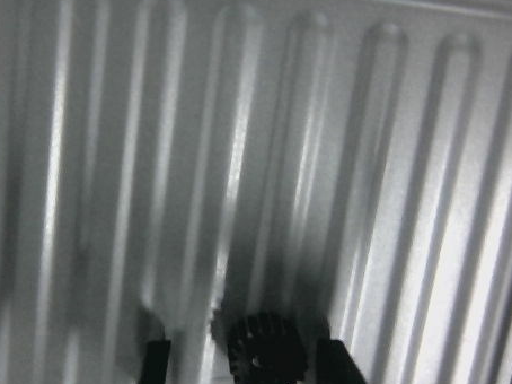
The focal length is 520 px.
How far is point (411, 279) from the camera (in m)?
0.15
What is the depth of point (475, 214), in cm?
15.0
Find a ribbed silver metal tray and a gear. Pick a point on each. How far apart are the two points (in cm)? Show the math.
Ribbed silver metal tray: at (178, 122), depth ≈ 14.4 cm
Gear: at (266, 354), depth ≈ 14.3 cm
Offset in the image plane ≈ 6.8 cm
Depth offset = 14.4 - 14.3 = 0.1 cm
Straight-line distance = √(offset in the image plane² + depth offset²) = √(6.8² + 0.1²) = 6.8 cm
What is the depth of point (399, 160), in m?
0.15
